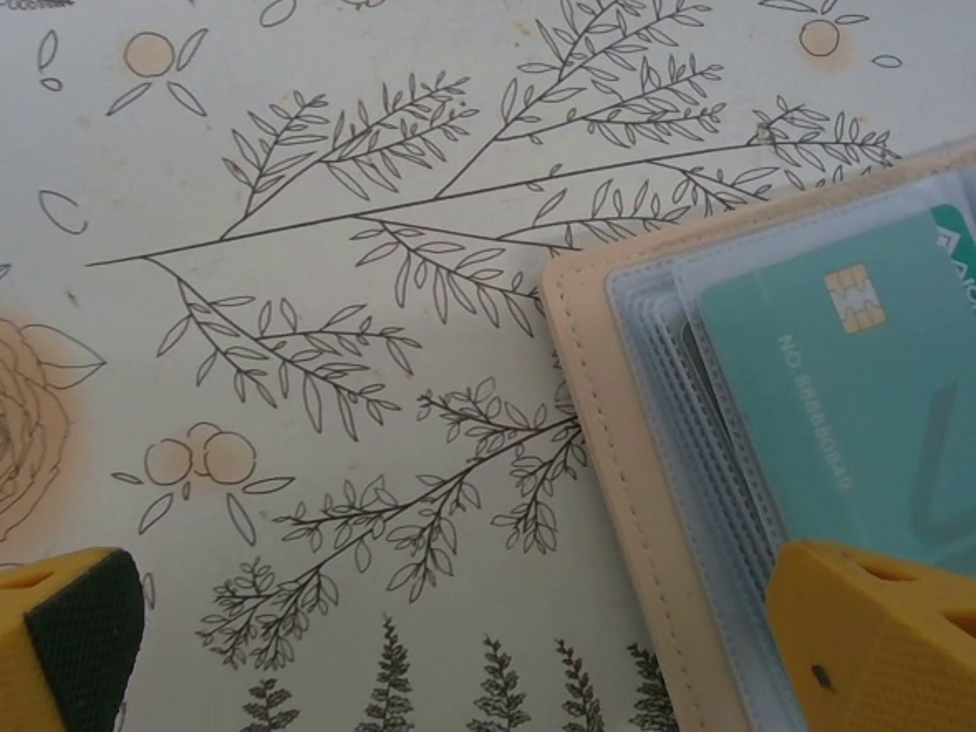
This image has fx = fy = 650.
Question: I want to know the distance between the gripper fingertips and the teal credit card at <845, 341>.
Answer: Approx. 78 millimetres

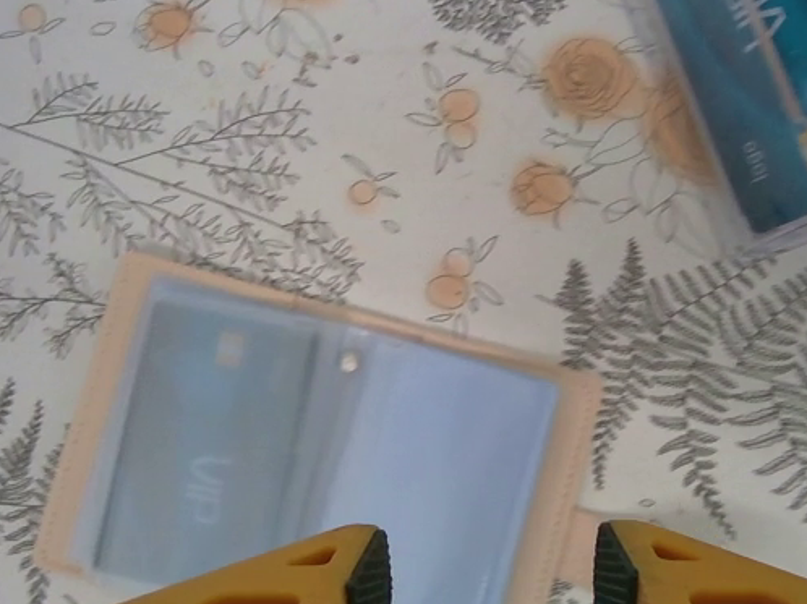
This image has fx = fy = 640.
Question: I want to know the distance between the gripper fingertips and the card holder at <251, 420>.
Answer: Approx. 136 millimetres

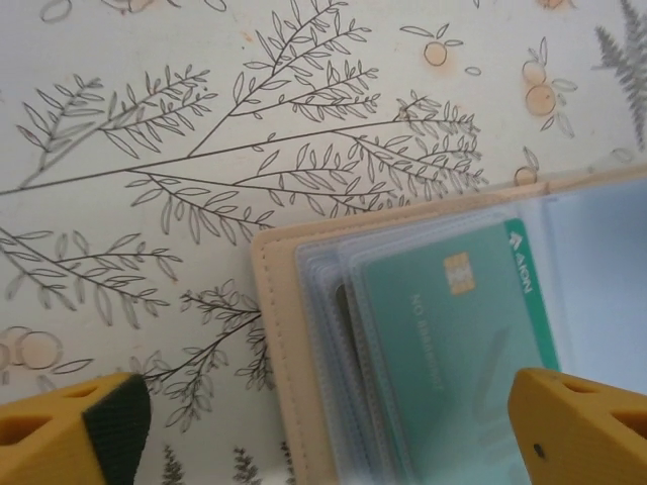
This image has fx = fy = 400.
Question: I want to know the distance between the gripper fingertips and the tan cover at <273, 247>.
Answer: Approx. 41 millimetres

